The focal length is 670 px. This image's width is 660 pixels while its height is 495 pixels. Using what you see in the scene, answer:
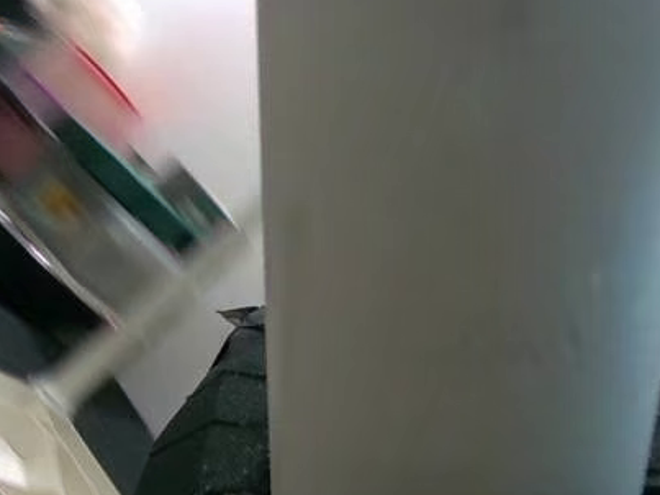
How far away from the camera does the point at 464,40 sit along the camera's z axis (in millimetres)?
50

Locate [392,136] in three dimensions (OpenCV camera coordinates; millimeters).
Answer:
(5, -9, 53)

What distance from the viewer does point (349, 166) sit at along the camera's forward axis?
5.5 centimetres

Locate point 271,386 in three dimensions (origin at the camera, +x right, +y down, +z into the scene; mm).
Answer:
(-5, 12, 58)

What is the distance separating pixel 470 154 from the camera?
0.170 ft

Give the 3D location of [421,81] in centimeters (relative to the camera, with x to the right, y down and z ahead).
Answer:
(0.7, -1.3, 5.1)

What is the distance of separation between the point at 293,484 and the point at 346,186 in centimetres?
2.6

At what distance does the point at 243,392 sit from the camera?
72 mm

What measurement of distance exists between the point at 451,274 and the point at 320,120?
17 mm

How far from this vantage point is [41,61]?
3.022ft

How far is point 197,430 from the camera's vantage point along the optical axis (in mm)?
68

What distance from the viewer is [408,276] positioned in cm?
5.5

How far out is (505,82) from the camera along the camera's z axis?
0.050 meters

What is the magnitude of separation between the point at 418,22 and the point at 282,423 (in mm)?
35

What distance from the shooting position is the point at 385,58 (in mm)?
52
